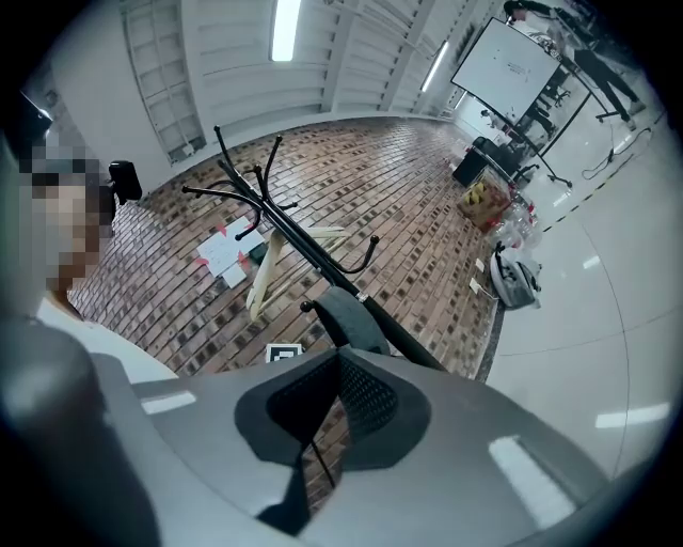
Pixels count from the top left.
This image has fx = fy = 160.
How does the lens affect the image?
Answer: Wide fisheye distortion with dark corners
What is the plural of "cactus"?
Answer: Cacti or cactuses
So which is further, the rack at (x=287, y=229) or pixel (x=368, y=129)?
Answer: Pixel (x=368, y=129)
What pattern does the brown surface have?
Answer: It has a brick-like pattern of rectangles in lighter and darker browns.
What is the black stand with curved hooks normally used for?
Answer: Hanging coats and hats
